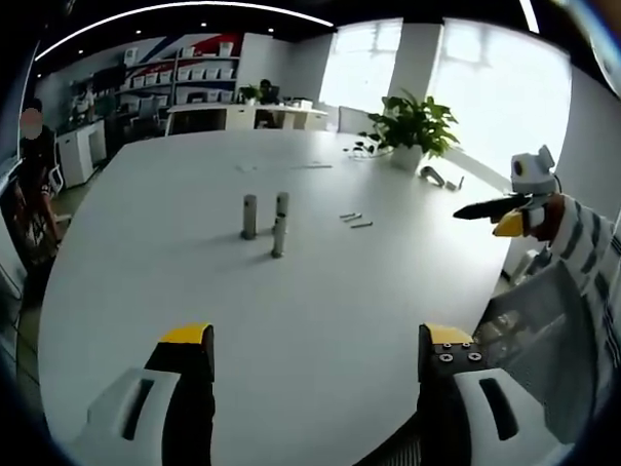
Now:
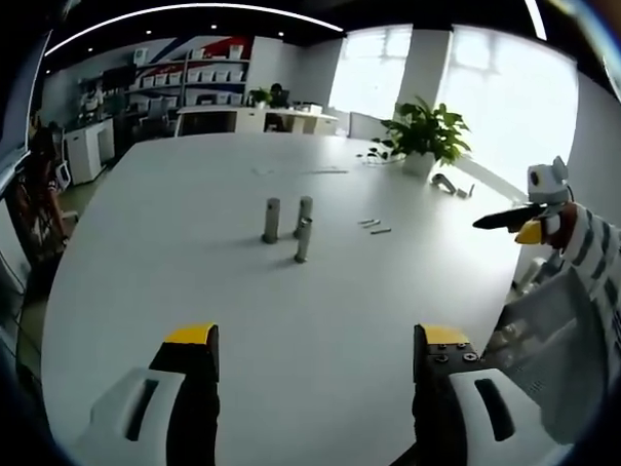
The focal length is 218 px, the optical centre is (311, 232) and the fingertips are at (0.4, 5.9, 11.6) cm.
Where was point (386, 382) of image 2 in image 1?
[375, 379]
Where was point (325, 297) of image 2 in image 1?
[303, 291]
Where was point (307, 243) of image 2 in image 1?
[282, 239]
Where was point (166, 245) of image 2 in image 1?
[154, 245]
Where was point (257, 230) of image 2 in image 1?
[237, 227]
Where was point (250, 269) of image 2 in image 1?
[230, 265]
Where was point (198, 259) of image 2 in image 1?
[182, 257]
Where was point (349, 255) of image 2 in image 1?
[329, 249]
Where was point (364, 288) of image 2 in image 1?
[344, 282]
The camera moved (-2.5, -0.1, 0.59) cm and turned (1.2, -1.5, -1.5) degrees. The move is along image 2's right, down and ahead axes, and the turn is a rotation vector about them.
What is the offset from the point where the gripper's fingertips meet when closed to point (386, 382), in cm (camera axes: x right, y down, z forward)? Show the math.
Same point in image 1: (375, 379)
Lens distortion: too large to triangulate
Estimated depth ≈ 16.8 cm
Right of the camera ≈ 7.4 cm
Down from the camera ≈ 14.8 cm
From the fingertips = (right, down, depth) - fingertips = (7.4, 14.8, 16.8) - (0.4, 5.9, 11.6) = (7.0, 8.9, 5.2) cm
Between the fingers? no
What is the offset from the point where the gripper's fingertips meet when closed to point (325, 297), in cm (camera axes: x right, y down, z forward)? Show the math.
Same point in image 1: (303, 291)
Lens distortion: too large to triangulate
Estimated depth ≈ 25.1 cm
Right of the camera ≈ 1.7 cm
Down from the camera ≈ 7.7 cm
From the fingertips = (right, down, depth) - fingertips = (1.7, 7.7, 25.1) - (0.4, 5.9, 11.6) = (1.3, 1.8, 13.5) cm
Between the fingers? no
